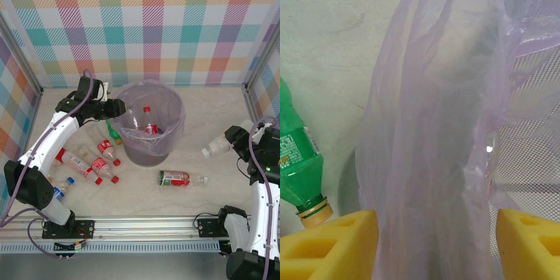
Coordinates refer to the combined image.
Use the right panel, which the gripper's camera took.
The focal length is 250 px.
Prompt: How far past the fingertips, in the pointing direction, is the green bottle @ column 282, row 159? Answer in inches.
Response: around 4.9 inches

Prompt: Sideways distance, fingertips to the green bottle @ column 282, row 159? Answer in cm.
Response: 14.0 centimeters to the left

